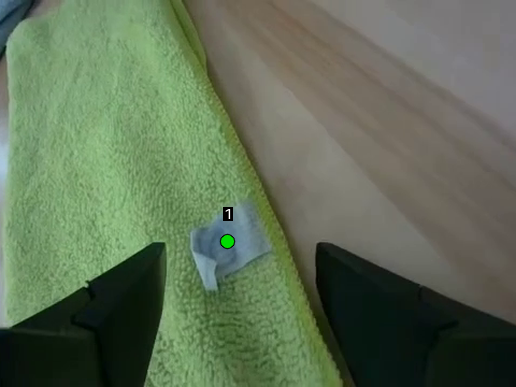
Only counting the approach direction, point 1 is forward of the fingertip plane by 12 mm.
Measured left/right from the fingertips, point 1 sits 4 mm left.
